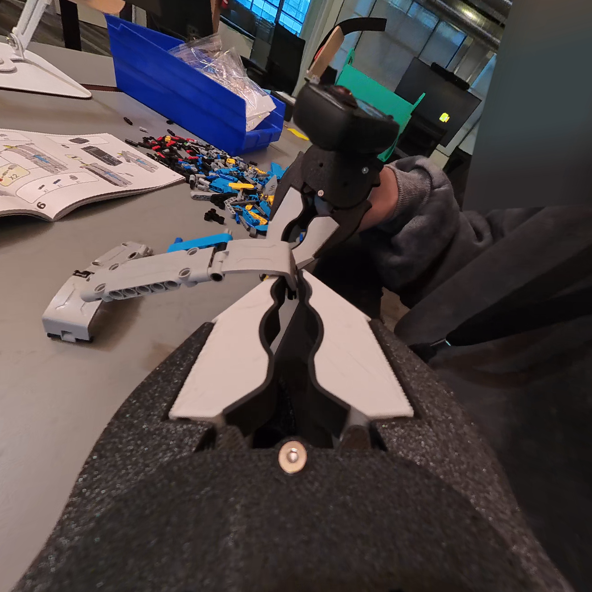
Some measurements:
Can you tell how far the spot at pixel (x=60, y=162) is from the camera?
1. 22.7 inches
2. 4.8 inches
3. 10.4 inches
3

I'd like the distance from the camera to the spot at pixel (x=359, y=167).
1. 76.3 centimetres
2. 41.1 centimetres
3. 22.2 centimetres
3

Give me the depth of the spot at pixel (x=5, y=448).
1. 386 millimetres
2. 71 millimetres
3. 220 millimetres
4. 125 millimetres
4

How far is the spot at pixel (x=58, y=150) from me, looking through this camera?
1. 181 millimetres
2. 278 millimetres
2

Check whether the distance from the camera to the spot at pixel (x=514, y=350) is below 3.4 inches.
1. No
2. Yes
1

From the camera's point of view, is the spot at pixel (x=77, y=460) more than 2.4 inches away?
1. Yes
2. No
1

